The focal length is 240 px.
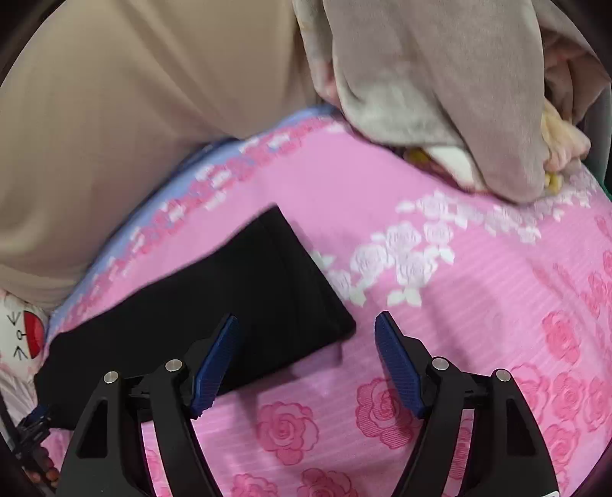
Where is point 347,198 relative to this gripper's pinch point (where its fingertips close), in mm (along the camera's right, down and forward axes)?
(35, -89, 77)

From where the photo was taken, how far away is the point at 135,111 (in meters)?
0.257

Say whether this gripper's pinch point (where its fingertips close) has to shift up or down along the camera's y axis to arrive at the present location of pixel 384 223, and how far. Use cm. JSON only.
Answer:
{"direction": "up", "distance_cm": 6.2}

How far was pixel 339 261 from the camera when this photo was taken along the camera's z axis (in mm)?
169

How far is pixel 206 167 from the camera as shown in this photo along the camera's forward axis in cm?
39.6

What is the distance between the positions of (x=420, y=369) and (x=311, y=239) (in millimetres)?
140

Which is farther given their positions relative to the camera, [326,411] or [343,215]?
[343,215]

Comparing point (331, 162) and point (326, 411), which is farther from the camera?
point (331, 162)

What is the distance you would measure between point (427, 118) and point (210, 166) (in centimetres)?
36.7

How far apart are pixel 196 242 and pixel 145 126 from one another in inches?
9.93

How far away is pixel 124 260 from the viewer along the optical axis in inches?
13.86

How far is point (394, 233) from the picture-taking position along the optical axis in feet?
0.542

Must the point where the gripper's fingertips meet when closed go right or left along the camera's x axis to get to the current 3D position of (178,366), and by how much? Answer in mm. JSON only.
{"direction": "left", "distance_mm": 47}

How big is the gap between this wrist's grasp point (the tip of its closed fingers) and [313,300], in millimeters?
19

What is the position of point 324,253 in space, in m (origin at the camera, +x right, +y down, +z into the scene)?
(0.013, -0.003, 0.179)

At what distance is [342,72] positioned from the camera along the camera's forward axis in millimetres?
207

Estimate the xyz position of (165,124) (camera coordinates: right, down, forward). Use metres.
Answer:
(-0.247, -0.231, 0.309)

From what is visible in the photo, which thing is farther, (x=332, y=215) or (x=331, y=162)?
(x=331, y=162)

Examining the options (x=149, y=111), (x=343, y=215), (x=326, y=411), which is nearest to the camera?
(x=326, y=411)

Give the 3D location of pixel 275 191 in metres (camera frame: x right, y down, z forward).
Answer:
(-0.036, -0.074, 0.259)

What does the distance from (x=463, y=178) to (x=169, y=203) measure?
448 millimetres

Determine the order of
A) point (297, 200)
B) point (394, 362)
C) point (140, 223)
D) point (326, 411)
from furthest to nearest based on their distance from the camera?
point (140, 223) → point (297, 200) → point (326, 411) → point (394, 362)

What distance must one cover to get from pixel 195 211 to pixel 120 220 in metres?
0.278

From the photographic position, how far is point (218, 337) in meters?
0.090

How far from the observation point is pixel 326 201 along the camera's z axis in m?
0.214

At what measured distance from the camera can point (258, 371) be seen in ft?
0.452

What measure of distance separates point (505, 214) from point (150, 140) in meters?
0.507
